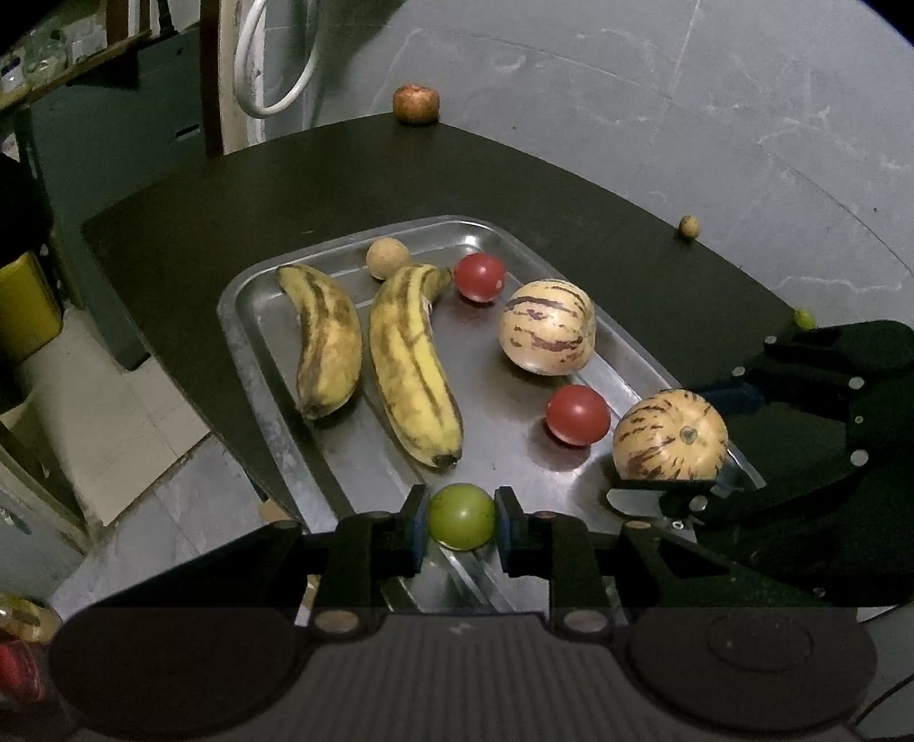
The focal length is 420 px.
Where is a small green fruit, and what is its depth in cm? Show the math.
Pixel: (461, 517)
Opposite edges: (461, 483), (461, 552)
Apparent size = 552 - 483 = 69 px
Actual size ≈ 2.5 cm
Distance = focal length · actual size / apparent size = 420 · 2.5 / 69 = 15.2 cm
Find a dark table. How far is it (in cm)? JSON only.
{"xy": [572, 189], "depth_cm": 42.3}
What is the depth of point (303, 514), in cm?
14.4
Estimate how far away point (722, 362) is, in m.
0.277
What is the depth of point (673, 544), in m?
0.084
